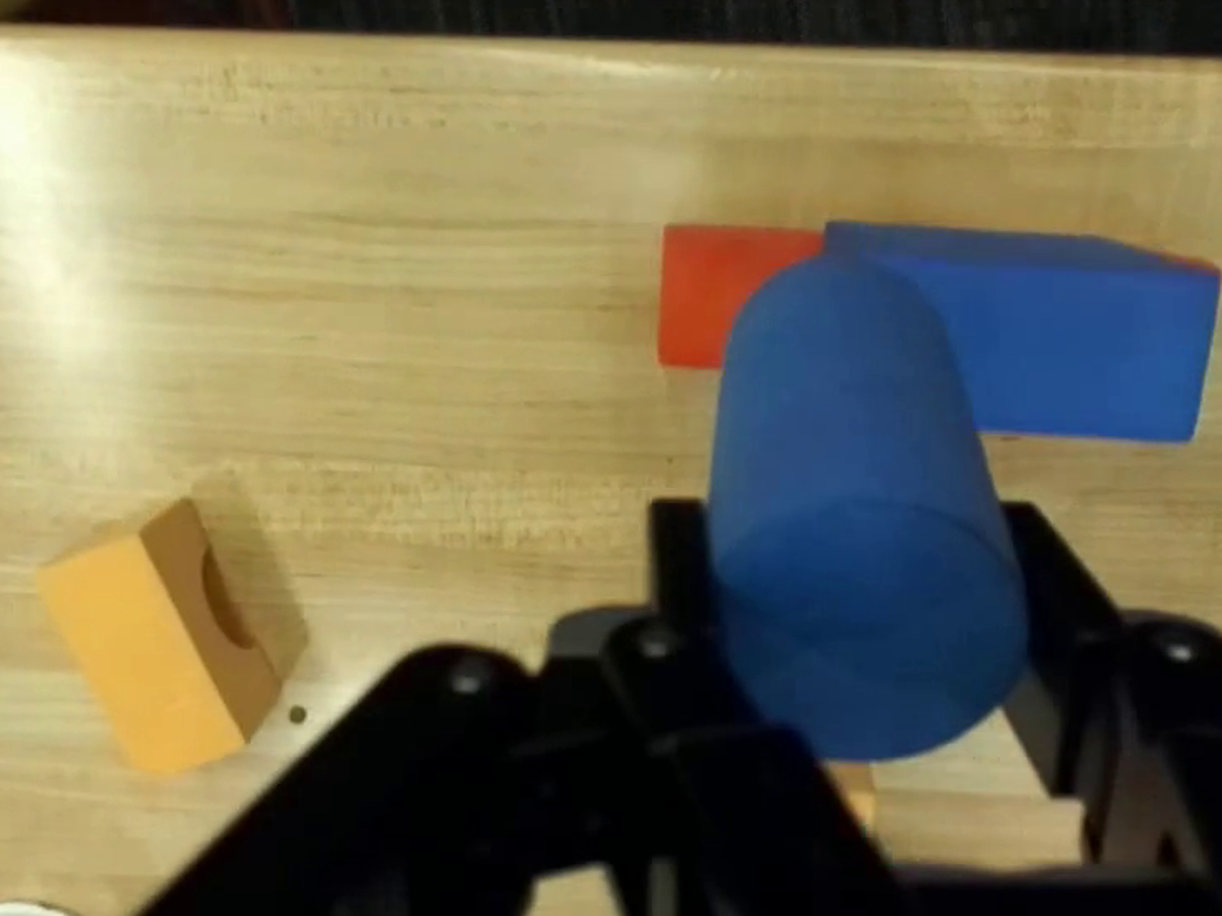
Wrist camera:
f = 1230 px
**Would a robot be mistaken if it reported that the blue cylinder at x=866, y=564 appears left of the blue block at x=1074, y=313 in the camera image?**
no

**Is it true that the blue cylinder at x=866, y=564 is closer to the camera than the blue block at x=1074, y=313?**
yes

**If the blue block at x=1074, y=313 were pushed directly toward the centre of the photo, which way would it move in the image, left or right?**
left

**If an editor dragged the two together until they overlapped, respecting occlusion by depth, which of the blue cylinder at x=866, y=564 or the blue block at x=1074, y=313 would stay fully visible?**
the blue cylinder

